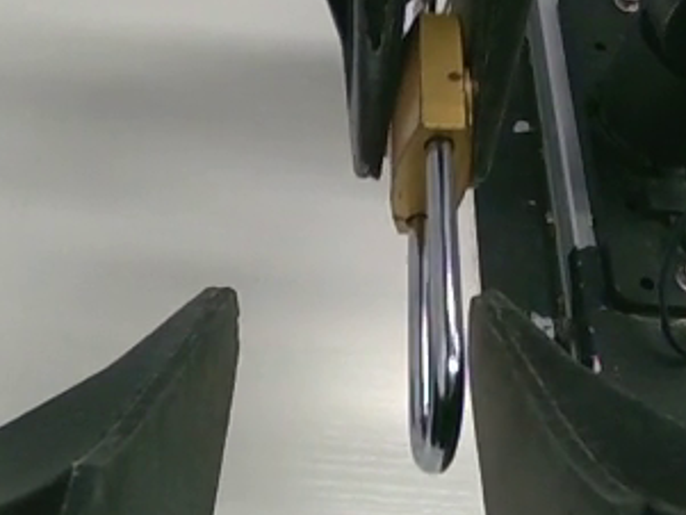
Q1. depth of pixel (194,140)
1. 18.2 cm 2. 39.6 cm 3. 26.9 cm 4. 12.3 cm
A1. 2.

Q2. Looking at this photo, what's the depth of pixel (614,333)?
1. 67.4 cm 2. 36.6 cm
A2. 2.

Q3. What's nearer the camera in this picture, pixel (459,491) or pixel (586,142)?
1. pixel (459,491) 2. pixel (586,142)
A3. 1.

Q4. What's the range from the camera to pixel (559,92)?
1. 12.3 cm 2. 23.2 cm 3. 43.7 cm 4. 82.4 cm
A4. 3.

